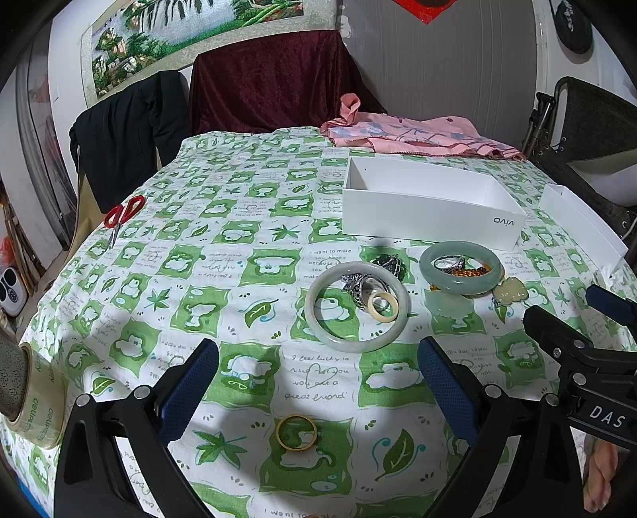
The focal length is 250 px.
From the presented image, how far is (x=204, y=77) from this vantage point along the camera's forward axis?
1.480 feet

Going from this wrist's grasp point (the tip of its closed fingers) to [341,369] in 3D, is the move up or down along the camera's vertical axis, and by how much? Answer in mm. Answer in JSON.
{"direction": "down", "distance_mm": 21}

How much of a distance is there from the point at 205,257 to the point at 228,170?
0.762 ft

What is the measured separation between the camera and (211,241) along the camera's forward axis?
22.5cm

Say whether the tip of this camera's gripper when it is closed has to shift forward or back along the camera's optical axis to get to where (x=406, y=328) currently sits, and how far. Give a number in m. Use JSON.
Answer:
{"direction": "forward", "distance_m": 0.019}

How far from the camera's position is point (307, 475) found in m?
0.088

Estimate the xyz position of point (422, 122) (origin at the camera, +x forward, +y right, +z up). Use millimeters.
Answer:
(648, 339, 493)

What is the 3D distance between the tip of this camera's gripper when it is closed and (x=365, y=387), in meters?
0.039

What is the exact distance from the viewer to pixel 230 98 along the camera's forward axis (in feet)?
1.641

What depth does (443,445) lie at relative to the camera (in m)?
0.091

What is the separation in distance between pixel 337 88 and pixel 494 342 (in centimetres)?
60.0

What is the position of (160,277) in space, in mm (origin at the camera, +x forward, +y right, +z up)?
(192, -147, -5)

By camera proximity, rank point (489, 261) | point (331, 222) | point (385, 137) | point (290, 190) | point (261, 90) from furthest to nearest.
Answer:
point (261, 90) > point (385, 137) > point (290, 190) > point (331, 222) > point (489, 261)

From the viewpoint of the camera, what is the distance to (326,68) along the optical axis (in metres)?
0.442

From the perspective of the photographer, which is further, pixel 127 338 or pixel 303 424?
pixel 127 338

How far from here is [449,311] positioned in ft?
0.509

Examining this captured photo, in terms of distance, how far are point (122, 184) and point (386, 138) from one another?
866 millimetres

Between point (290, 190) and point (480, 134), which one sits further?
point (480, 134)

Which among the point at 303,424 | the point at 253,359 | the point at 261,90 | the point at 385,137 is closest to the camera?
the point at 303,424

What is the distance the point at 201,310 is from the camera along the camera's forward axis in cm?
16.6

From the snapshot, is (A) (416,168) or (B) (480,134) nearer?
(A) (416,168)

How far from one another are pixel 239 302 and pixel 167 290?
0.238 feet

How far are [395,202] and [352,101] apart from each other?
47.9cm

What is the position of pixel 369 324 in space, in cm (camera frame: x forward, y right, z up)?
(15.4, 3.2, -3.4)

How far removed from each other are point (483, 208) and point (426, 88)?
0.718 m

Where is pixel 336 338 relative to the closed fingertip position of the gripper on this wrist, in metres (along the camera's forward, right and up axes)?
(0.014, 0.010, -0.005)

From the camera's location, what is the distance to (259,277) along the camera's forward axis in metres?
0.188
